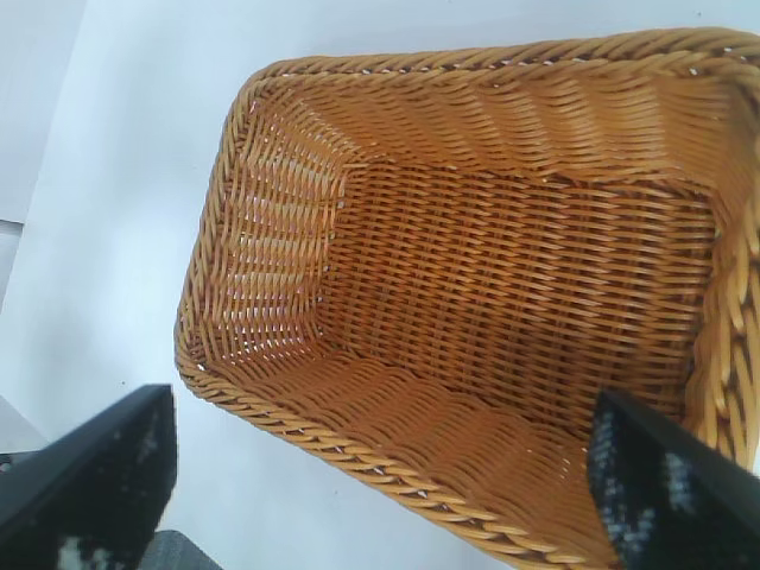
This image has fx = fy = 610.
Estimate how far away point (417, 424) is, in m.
0.279
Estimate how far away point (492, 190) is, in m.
0.330
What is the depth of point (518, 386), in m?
0.301
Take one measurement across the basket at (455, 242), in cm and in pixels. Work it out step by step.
Real span ~ 19.4 cm
Edges: (467, 50), (467, 539)
Apparent span = 539 - 50 = 489 px
